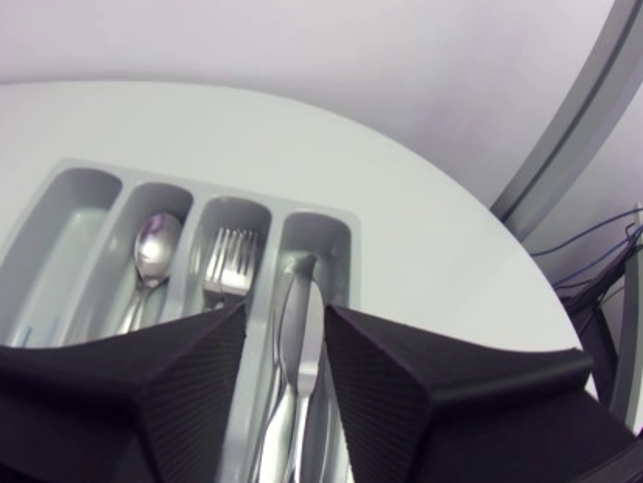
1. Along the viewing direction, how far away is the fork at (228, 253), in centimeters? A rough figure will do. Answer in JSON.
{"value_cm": 29}
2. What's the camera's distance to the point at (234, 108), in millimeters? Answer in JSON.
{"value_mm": 455}
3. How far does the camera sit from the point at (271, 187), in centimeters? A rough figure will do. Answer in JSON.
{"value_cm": 38}
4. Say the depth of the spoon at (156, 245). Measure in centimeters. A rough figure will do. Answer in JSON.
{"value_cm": 27}
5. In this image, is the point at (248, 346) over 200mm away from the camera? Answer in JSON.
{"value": true}
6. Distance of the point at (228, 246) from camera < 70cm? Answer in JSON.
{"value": true}
